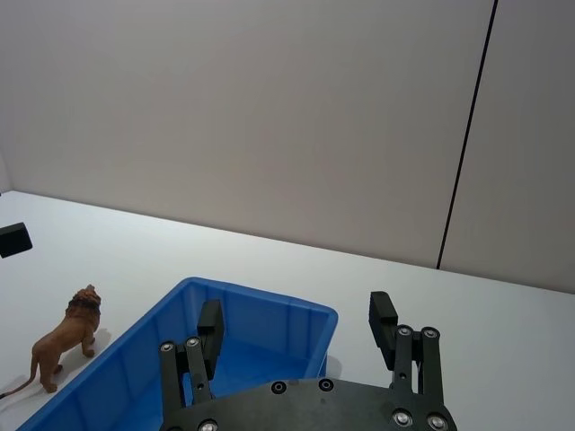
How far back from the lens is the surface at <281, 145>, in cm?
It's 57.5 cm away.
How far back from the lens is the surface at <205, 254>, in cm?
It's 58.4 cm away.
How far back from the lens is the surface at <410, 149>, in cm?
It's 51.0 cm away.
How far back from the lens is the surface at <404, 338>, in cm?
It's 14.0 cm away.
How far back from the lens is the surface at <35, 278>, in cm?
It's 51.3 cm away.
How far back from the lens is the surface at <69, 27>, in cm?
It's 62.7 cm away.
